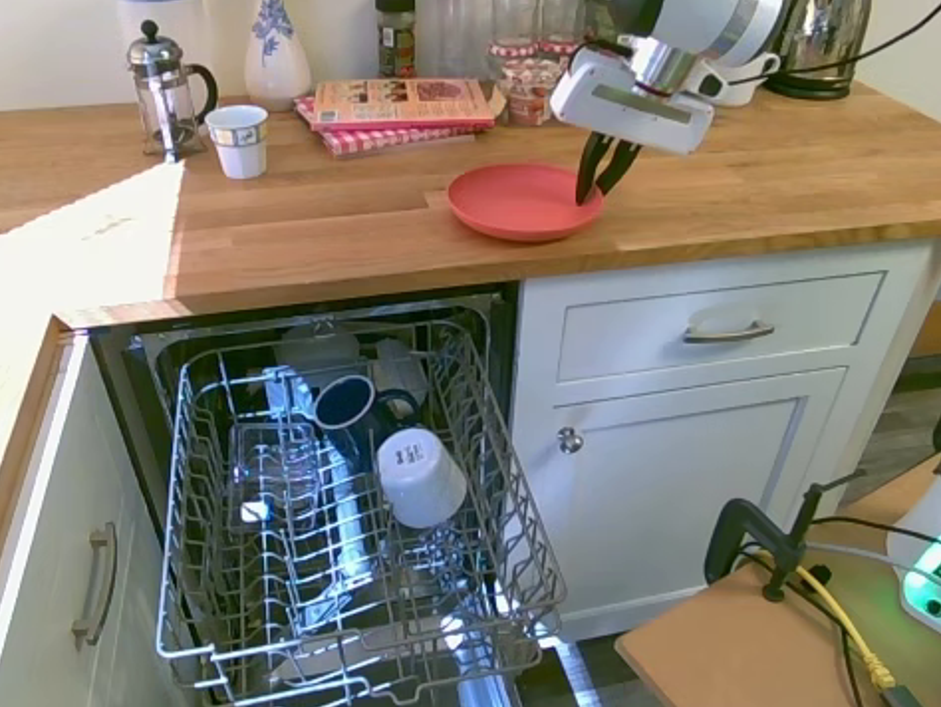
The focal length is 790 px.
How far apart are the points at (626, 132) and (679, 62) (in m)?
0.099
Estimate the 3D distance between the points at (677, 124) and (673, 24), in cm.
20.5
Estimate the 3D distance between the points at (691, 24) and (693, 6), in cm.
1.7
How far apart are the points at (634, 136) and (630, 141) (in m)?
0.013
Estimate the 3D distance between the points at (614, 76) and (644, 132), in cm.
8.6
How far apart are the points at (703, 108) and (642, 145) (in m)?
0.080
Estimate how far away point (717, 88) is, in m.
0.904
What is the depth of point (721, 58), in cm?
78.6
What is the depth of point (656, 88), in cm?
89.2
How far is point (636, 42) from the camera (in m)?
0.872
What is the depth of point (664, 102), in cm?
92.2
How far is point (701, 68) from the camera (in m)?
0.878
